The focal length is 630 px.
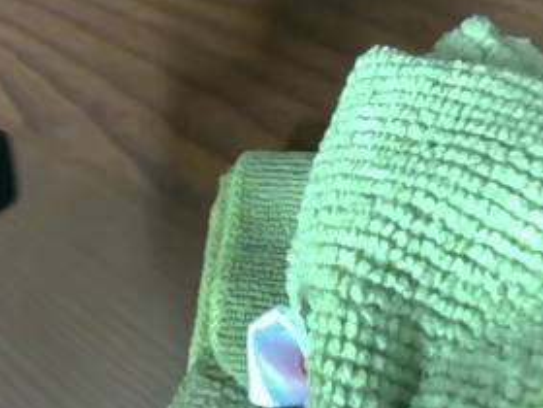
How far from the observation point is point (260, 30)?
0.701ft

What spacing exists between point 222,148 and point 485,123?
0.138m

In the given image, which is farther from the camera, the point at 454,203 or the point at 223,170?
the point at 223,170

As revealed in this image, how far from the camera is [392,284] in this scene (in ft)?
0.257

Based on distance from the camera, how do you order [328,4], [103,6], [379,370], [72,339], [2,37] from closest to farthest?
[379,370] < [328,4] < [72,339] < [103,6] < [2,37]

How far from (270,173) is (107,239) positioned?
0.084 m

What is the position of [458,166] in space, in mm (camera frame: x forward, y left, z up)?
(79, -24, 5)

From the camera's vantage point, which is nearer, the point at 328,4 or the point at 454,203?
the point at 454,203

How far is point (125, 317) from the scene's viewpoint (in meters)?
0.216

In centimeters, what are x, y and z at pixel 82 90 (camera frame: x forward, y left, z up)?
(24.8, 7.1, 4.4)

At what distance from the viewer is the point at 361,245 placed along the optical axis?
3.28 inches

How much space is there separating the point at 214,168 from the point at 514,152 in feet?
0.469

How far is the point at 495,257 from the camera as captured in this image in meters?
0.074

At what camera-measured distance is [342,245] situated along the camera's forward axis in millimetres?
85

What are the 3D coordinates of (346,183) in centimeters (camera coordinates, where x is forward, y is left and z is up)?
(9.0, -1.1, 0.3)

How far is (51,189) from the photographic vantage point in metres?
0.244

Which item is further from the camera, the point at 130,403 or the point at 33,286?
the point at 33,286

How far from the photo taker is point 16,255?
0.245 metres

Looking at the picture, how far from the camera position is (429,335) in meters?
0.075

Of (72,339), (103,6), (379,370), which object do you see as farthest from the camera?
(103,6)

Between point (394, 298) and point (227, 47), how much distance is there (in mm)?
158

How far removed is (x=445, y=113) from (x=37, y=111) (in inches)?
8.22

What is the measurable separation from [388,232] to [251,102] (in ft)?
0.443
